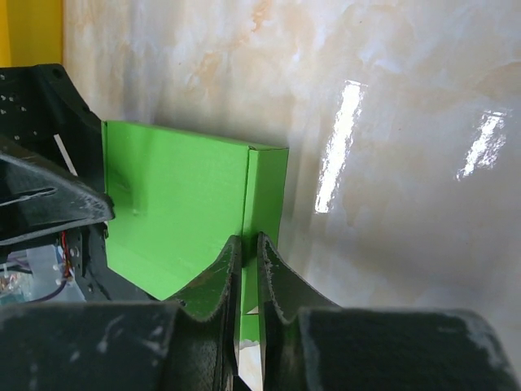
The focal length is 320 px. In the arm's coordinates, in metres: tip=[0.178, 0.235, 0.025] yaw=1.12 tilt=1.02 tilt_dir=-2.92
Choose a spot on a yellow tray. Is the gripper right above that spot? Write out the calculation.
Yellow tray: pixel (31, 24)
Where the gripper would land: (279, 234)
Offset right in the image ≈ -0.316 m
Offset up in the image ≈ 0.174 m
Image right, in the arm's axes = (cos(yaw), sin(yaw)) = (cos(1.12), sin(1.12)) = (0.436, 0.900)
Image up, in the arm's axes = (-sin(yaw), cos(yaw)) = (-0.900, 0.436)
Move = offset right * image right + offset up * image up = -0.316 * (0.436, 0.900) + 0.174 * (-0.900, 0.436) = (-0.294, -0.209) m
New position = tip + move = (0.178, 0.235) + (-0.294, -0.209) = (-0.116, 0.026) m
Distance to move = sqrt((-0.294)^2 + (-0.209)^2) = 0.361 m
Lined up (within 0.02 m)? 0.361 >= 0.02, so no
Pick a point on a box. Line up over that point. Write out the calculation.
Box: pixel (187, 191)
Where the gripper would land: (279, 234)
Offset right in the image ≈ -0.037 m
Offset up in the image ≈ 0.021 m
Image right, in the arm's axes = (cos(yaw), sin(yaw)) = (cos(1.12), sin(1.12)) = (0.436, 0.900)
Image up, in the arm's axes = (-sin(yaw), cos(yaw)) = (-0.900, 0.436)
Move = offset right * image right + offset up * image up = -0.037 * (0.436, 0.900) + 0.021 * (-0.900, 0.436) = (-0.035, -0.024) m
New position = tip + move = (0.178, 0.235) + (-0.035, -0.024) = (0.143, 0.211) m
Distance to move = sqrt((-0.035)^2 + (-0.024)^2) = 0.042 m
Lined up before moving (within 0.02 m)? 0.042 >= 0.02, so no
